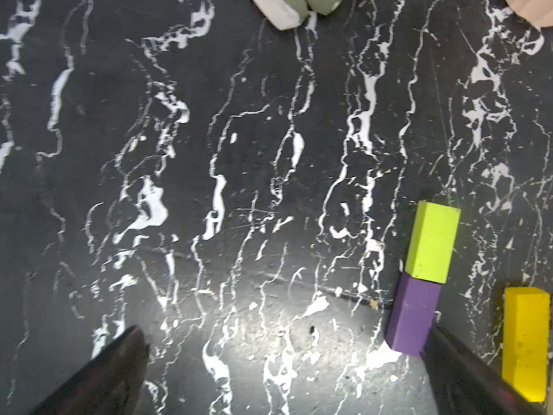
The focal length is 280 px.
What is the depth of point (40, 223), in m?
0.233
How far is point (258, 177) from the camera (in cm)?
24.2
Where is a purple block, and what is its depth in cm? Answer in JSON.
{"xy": [416, 295], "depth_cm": 23.8}
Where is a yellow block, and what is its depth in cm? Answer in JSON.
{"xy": [526, 324], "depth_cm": 24.5}
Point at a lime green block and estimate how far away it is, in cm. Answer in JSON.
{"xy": [427, 259], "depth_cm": 23.7}
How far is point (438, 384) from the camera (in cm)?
8.8
